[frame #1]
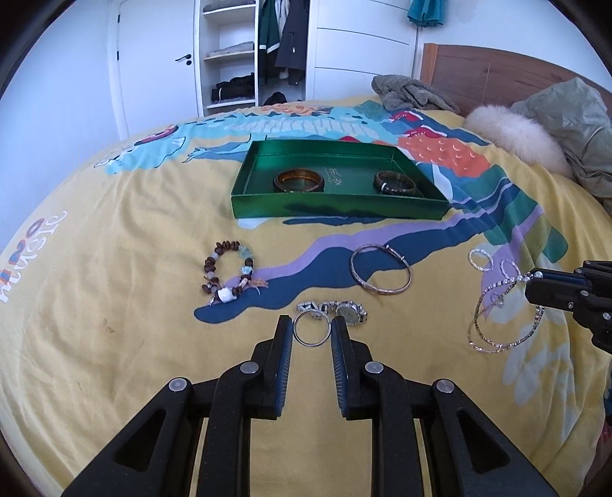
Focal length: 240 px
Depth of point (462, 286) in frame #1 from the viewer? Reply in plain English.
The camera is 22.5cm from point (462, 286) in frame #1.

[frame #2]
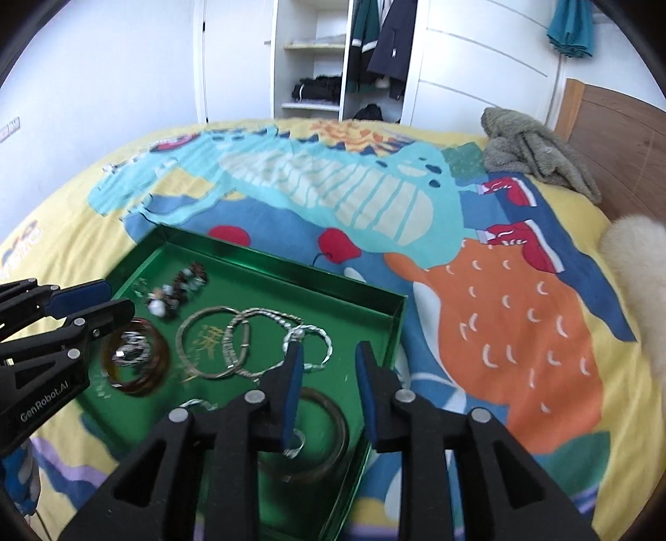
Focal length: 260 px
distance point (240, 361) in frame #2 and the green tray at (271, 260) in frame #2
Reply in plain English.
The distance is about 9.8cm.

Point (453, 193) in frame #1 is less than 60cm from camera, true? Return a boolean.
True

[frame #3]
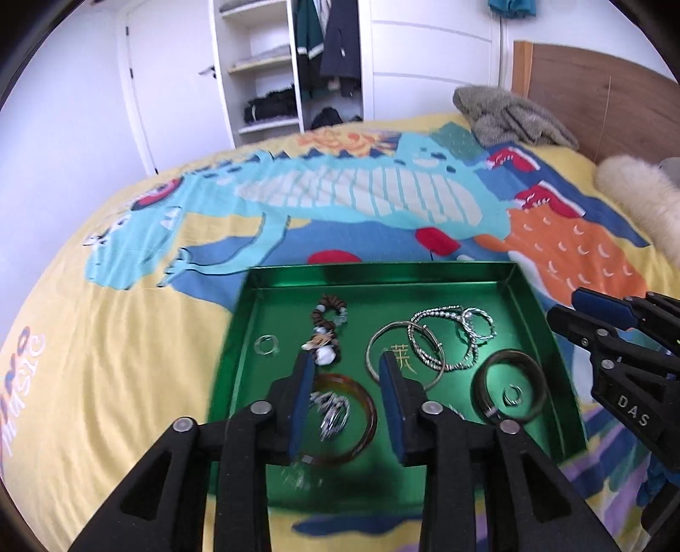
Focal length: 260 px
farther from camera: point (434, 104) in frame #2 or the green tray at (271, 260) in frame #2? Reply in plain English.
Point (434, 104) in frame #2 is further.

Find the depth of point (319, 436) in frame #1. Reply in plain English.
About 13.1cm.

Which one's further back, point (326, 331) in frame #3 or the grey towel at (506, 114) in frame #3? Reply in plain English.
The grey towel at (506, 114) in frame #3 is further.

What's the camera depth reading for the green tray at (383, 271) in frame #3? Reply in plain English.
Looks like 26.5cm.

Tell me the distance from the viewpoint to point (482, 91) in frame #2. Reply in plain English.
Depth: 78.4cm.

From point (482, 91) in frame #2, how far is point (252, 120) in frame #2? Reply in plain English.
Straight line: 104.9cm.

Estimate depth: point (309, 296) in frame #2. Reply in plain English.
The camera is 24.2cm from point (309, 296) in frame #2.

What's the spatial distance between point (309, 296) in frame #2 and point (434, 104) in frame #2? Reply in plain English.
Looks like 121.0cm.

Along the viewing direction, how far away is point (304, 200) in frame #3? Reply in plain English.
Point (304, 200) in frame #3 sits about 40.7cm away.

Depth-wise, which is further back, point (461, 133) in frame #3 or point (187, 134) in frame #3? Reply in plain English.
Point (187, 134) in frame #3, I'd say.

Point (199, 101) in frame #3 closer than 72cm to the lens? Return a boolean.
False

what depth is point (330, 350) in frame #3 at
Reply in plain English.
Close to 21.2cm.

